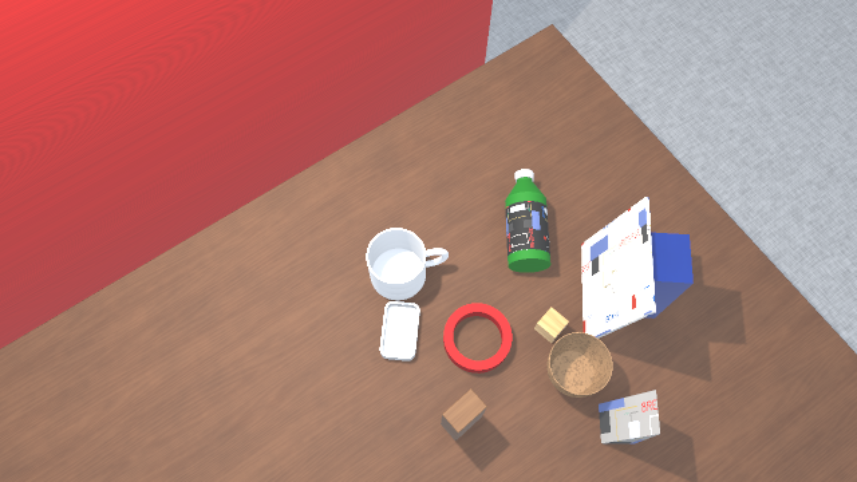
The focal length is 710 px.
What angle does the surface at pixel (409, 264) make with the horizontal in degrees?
0
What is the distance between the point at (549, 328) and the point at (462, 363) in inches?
5.6
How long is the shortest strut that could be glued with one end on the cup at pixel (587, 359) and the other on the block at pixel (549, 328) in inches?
0.4
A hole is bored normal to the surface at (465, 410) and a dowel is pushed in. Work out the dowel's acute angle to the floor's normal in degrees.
0
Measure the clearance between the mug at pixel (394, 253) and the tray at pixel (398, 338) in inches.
0.3
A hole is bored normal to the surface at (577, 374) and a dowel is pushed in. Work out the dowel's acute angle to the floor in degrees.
90
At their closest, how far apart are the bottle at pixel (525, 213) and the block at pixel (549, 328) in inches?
2.6
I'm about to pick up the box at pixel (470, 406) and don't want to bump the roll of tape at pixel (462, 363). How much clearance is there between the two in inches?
1.7
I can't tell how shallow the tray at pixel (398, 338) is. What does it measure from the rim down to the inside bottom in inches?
0.5
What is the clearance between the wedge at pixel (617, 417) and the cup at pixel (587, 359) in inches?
1.0
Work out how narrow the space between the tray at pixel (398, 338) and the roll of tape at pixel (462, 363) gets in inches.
1.6
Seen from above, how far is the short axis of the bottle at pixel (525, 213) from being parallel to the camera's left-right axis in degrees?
1
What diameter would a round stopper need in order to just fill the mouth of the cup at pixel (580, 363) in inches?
3.5
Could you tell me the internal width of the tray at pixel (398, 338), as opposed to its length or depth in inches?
1.8
